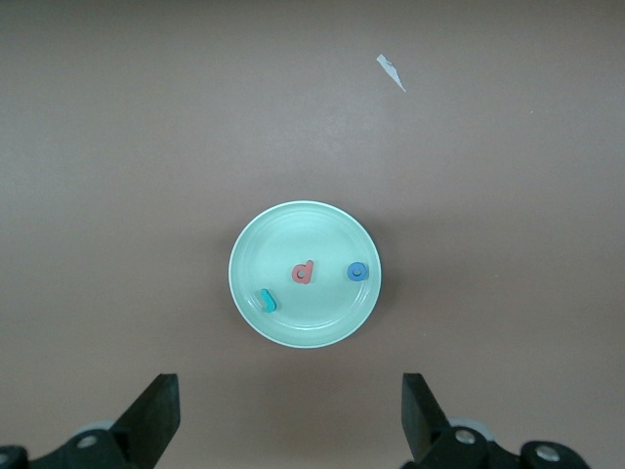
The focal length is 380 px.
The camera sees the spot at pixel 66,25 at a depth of 0.479 m.
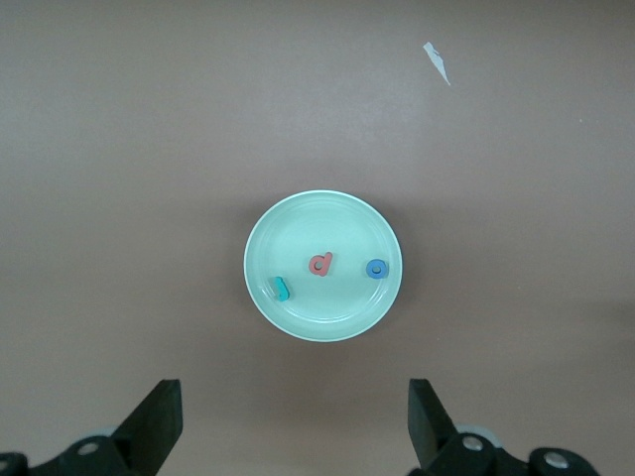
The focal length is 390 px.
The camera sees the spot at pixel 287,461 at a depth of 0.568 m.
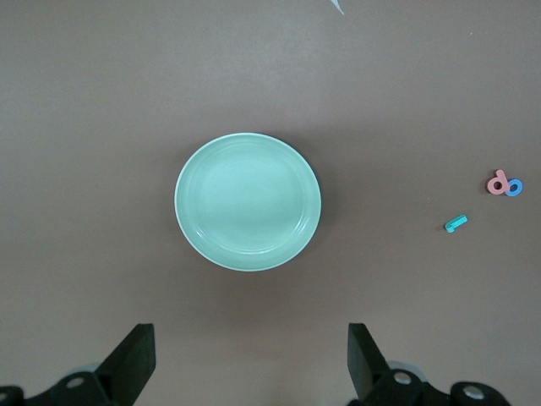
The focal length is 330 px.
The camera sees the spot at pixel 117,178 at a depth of 0.457 m.
